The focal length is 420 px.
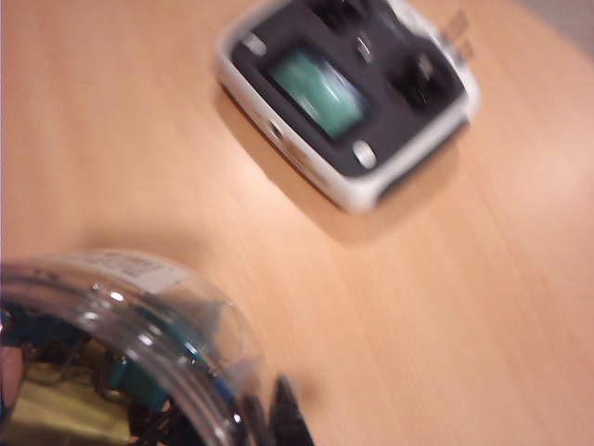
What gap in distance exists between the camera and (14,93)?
322 mm

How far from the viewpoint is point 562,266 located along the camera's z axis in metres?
0.330

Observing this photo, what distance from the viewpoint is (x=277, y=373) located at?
0.273 meters

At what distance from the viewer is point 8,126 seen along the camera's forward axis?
31.0cm

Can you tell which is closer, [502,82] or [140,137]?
[140,137]

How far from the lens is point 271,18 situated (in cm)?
31.4

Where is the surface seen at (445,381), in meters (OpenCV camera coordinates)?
(0.097, 0.108, 0.287)

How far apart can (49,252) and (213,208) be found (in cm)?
11.0

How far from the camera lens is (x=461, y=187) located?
34.3 cm

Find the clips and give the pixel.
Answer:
(139, 375)

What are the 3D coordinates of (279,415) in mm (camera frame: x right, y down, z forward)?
(-4, 37, 82)

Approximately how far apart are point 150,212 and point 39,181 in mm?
80

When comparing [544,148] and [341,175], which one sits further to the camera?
[544,148]

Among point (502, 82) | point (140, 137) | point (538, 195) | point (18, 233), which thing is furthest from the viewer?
point (502, 82)

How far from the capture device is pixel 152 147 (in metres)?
0.319

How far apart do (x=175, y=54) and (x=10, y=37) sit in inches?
5.19

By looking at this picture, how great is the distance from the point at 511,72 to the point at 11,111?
0.422m

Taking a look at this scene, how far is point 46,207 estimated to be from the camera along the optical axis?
0.291 m
